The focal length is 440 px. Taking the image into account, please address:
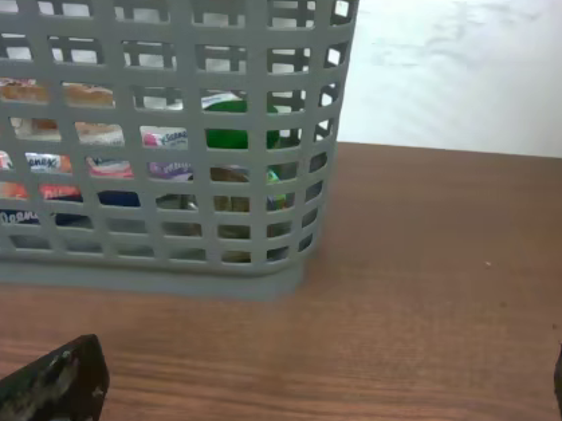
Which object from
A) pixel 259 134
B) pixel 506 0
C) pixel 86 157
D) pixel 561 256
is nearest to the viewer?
pixel 259 134

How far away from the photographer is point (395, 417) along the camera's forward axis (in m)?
0.260

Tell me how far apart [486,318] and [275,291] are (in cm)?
16.7

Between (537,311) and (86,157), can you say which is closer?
(86,157)

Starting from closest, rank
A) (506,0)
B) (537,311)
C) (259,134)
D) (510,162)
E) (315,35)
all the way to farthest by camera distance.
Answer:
(315,35) < (259,134) < (537,311) < (506,0) < (510,162)

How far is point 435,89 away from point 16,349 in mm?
515

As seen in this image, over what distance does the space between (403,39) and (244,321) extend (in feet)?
1.307

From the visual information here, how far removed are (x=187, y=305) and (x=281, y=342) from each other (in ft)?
0.268

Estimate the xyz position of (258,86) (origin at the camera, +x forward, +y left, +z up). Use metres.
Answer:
(0.235, 0.012, 0.067)

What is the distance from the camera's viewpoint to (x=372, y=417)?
0.857 feet

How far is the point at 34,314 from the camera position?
34.1 cm

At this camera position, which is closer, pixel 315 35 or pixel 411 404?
pixel 315 35

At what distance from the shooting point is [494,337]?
0.310m

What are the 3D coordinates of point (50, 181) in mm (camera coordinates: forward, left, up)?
(289, 143, 18)

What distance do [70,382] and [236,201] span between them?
0.702 feet

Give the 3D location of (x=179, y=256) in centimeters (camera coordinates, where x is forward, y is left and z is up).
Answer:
(32.7, 7.2, -3.3)

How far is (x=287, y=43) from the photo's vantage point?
0.725ft

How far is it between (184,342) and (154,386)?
0.036 metres

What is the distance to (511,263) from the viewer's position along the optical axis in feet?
1.254

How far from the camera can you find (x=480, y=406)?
263mm

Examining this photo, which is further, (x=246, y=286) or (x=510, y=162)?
(x=510, y=162)

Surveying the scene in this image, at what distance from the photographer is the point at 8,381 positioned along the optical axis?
78 millimetres

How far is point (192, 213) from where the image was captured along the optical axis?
29.4 cm
